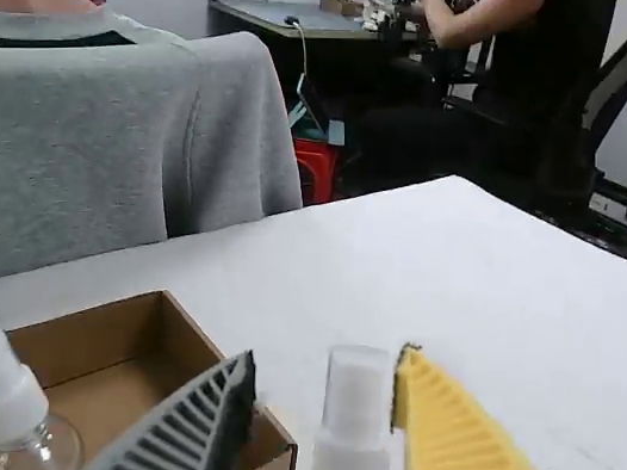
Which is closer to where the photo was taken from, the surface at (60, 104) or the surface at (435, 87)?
surface at (60, 104)
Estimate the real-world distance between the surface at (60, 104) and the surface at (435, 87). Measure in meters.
1.985
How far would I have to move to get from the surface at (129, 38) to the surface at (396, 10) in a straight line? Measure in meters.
2.088
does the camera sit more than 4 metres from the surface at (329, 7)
no
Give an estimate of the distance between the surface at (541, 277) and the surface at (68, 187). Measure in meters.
0.441
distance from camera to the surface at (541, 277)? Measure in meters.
0.534
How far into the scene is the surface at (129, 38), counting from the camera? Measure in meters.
0.484
